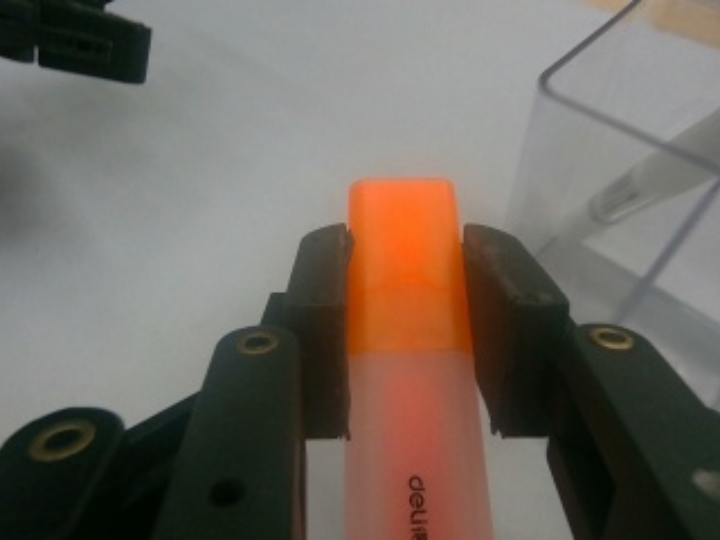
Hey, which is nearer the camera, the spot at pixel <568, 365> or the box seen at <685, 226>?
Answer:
the spot at pixel <568, 365>
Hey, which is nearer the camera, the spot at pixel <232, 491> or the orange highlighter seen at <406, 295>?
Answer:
the spot at pixel <232, 491>
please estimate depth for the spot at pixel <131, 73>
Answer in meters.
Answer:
0.199 meters
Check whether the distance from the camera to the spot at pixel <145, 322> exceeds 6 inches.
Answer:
yes
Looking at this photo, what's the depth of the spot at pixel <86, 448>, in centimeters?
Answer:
5.6 centimeters
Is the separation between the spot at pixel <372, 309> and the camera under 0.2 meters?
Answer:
yes
